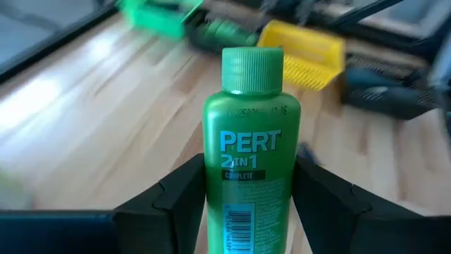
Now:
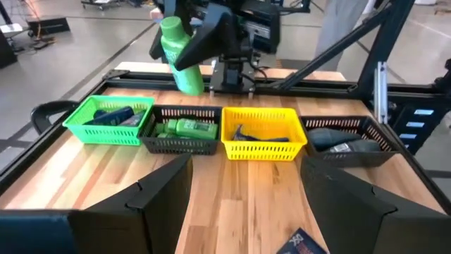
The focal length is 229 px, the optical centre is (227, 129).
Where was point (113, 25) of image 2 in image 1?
out of view
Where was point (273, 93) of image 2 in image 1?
[326, 27]
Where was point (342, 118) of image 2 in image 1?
[389, 64]
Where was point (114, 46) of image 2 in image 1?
out of view
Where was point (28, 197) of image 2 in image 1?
[81, 57]
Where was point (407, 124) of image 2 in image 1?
out of view
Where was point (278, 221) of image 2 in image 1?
hidden
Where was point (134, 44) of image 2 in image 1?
out of view
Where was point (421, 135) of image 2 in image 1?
out of view
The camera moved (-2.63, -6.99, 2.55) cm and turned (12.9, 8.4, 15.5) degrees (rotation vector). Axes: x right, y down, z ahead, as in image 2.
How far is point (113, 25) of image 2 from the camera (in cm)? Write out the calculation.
Match in image 1: out of view, so can't triangulate
Depth by eye ≈ 420.5 cm
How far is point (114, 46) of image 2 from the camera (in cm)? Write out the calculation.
Match in image 1: out of view, so can't triangulate
Depth by eye ≈ 335.4 cm
